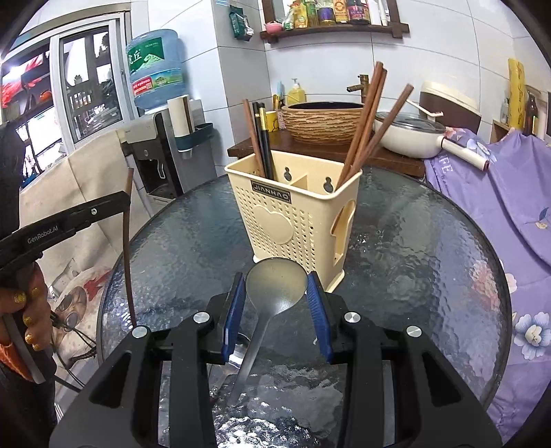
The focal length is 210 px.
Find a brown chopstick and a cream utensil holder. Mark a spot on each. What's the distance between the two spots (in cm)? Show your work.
Brown chopstick: at (245, 101), depth ≈ 24.6 cm
Cream utensil holder: at (293, 216), depth ≈ 20.1 cm
Difference across the image ≈ 16.4 cm
Depth difference = 24.6 − 20.1 = 4.5 cm
Straight-line distance = √(difference across the image² + depth difference²) = √(16.4² + 4.5²) = 17.0 cm
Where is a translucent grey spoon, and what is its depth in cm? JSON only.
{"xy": [276, 282], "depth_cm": 12.0}
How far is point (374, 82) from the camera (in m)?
0.156
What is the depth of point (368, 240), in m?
0.335
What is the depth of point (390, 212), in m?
0.389
